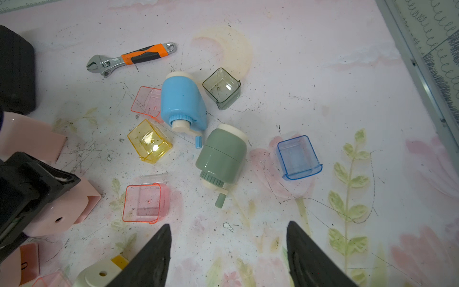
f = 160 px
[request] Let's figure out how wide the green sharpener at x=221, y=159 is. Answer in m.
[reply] 0.058
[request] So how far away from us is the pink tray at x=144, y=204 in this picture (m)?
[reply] 0.278
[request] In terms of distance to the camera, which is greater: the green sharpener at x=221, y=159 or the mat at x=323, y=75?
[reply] mat
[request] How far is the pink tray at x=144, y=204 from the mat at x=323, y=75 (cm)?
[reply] 39.4
